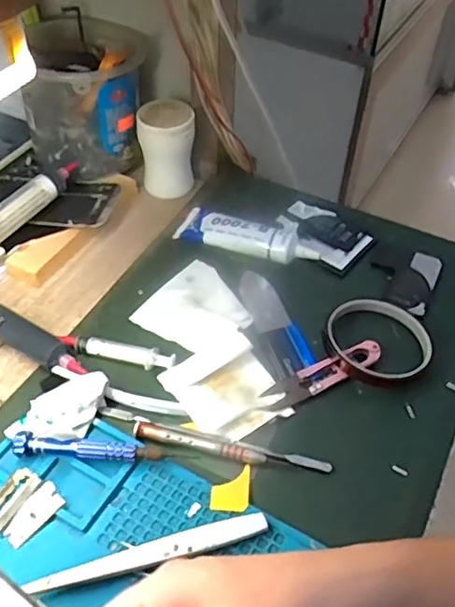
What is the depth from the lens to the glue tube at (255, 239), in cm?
56.1
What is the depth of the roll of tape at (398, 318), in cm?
48.7
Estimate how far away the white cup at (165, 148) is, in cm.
60.4
